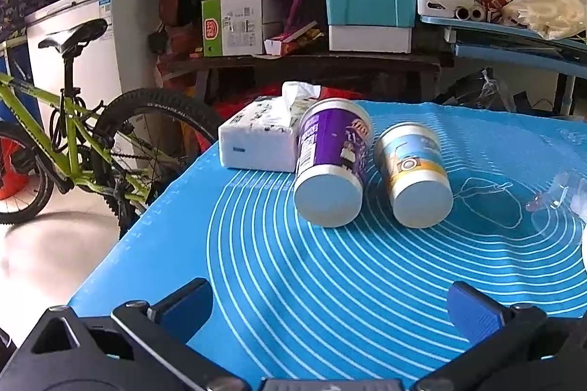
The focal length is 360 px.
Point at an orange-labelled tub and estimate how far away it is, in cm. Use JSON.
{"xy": [413, 182], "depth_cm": 26.1}
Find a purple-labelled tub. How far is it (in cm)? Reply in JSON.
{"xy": [332, 167], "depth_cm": 26.5}
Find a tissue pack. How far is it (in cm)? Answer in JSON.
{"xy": [260, 138], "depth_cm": 35.5}
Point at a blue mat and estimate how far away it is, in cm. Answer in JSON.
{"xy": [283, 267], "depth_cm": 24.6}
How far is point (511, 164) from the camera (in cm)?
39.3
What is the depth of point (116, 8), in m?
0.933
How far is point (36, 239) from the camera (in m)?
0.948
